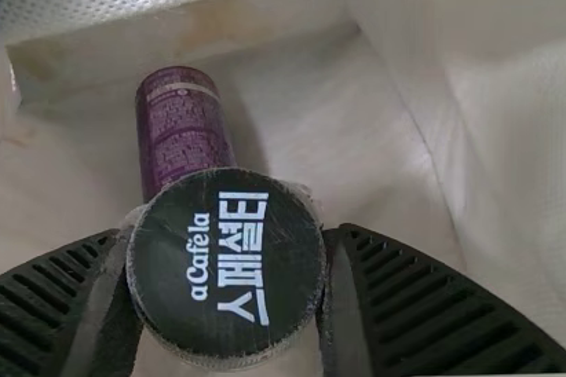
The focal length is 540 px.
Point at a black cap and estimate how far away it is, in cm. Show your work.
Pixel: (227, 264)
Endpoints: (148, 324), (305, 206)
Size in the image = √((305 − 148)² + (324 − 206)²) = 196 px
Physical size ≈ 3.6 cm
Depth = focal length × physical size / size in the image = 540 × 3.6 / 196 = 9.9 cm
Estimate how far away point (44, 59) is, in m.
0.40
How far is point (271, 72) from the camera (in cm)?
39.5
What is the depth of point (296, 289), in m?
0.10
